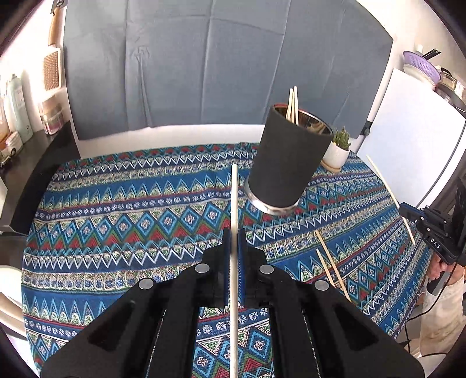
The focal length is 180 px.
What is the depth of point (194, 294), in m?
0.063
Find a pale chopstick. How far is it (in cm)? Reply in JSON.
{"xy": [329, 256], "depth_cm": 26.1}
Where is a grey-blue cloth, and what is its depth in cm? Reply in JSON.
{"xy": [143, 63], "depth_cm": 31.1}
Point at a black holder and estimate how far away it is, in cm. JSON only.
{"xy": [290, 152], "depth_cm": 23.6}
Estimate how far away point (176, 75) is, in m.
0.365
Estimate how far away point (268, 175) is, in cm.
27.8
